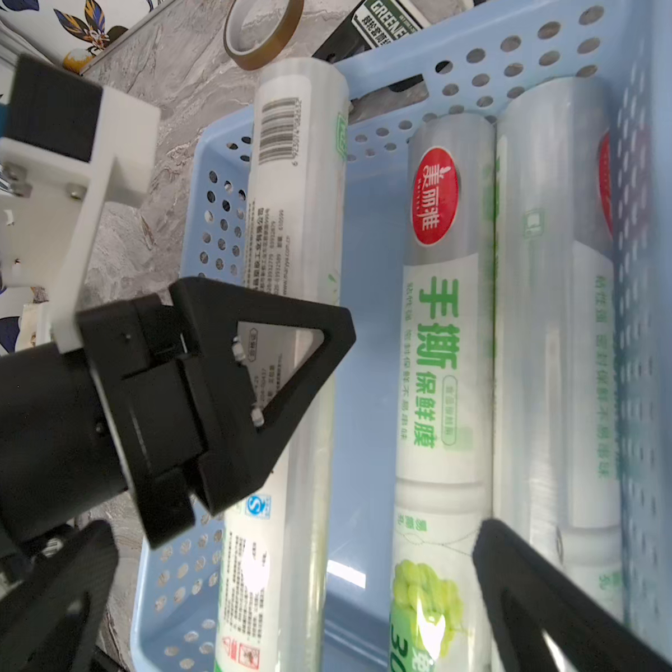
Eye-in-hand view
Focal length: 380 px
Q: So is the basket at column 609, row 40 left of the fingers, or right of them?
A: right
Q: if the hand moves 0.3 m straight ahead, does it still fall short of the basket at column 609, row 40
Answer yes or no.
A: No
